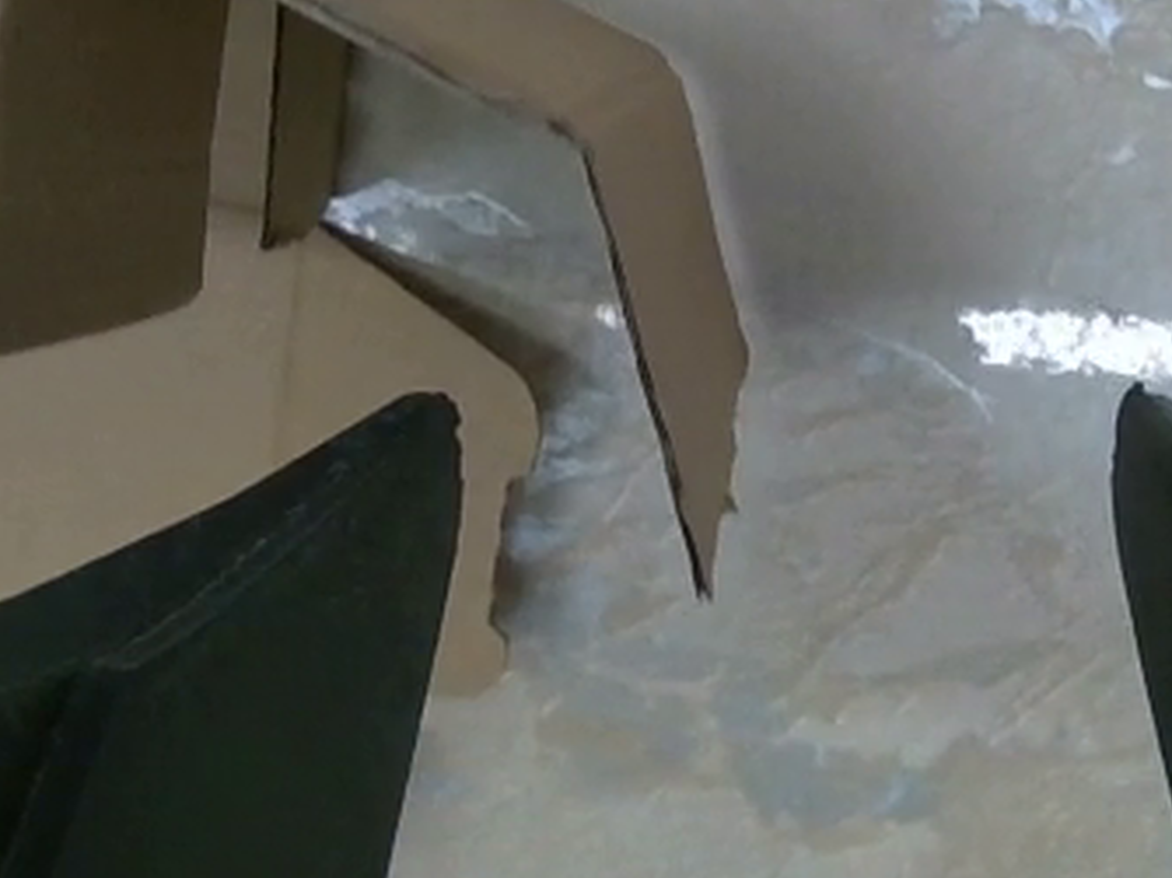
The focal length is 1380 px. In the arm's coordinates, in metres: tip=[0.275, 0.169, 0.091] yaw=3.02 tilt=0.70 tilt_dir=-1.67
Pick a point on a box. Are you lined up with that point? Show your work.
Box: pixel (1, 295)
Spot straight below the gripper: (795, 278)
Gap right in the picture ≈ -0.075 m
Gap up in the picture ≈ 0.016 m
Picture right, in the arm's axes = (cos(yaw), sin(yaw)) = (cos(3.02), sin(3.02)) = (-0.993, 0.121)
Picture up, in the arm's axes = (-sin(yaw), cos(yaw)) = (-0.121, -0.993)
Move = gap right · picture right + gap up · picture up = -0.075 · (-0.993, 0.121) + 0.016 · (-0.121, -0.993) = (0.073, -0.025) m
Target = tip + move = (0.275, 0.169) + (0.073, -0.025) = (0.348, 0.144) m
Length of the move = √(0.073² + (-0.025)²) = 0.077 m
Lined up (within 0.02 m)? 0.077 ≥ 0.02, so no
